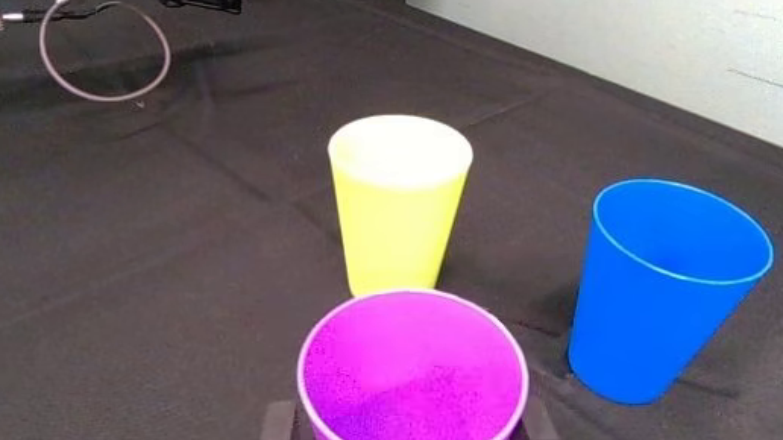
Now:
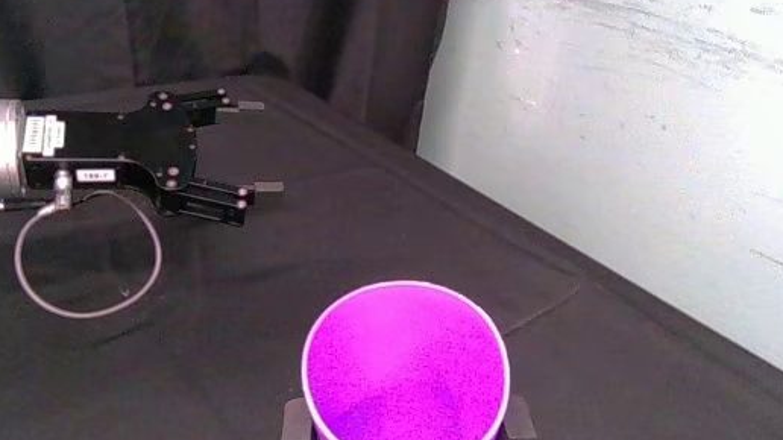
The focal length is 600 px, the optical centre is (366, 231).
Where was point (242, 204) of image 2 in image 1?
out of view
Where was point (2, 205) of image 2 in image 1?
[21, 16]
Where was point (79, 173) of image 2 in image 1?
out of view
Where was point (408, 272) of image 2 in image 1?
[398, 81]
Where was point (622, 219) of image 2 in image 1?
[607, 62]
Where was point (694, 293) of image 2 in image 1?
hidden
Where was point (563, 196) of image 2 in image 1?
[551, 50]
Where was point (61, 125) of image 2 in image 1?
out of view
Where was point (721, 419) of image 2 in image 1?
[683, 163]
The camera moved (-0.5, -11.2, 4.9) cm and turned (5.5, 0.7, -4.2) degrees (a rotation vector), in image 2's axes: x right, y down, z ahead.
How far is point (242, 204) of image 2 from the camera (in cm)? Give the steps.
Same point in image 1: out of view, so can't triangulate
Estimated depth ~ 36.0 cm
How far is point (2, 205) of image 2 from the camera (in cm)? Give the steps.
Same point in image 1: (21, 16)
Lens distortion: small
Without the rotation = (21, 16) rotated by (-5.5, -0.7, 4.2) degrees = (36, 54)
Disparity in y = 54 - 205 = -151 px
Pixels from centre = 54 - 231 = -177 px
Depth = (focal length * move down - pixels from centre * move ahead) / disparity = (600 * (-11.2) - (-177) * 4.9) / (-151) = (-6720 - (-867.3)) / (-151) = -5852.7 / (-151) = 38.8 cm
